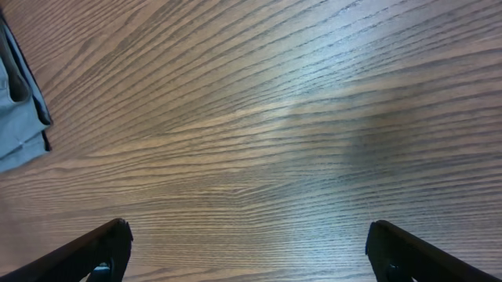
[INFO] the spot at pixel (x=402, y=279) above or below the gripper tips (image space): below
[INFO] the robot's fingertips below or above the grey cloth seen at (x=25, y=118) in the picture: below
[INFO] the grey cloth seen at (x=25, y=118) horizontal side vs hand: left
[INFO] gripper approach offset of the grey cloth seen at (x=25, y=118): 10.0 in
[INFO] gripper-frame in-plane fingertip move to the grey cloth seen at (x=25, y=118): left: 12.2 in and down: 1.8 in
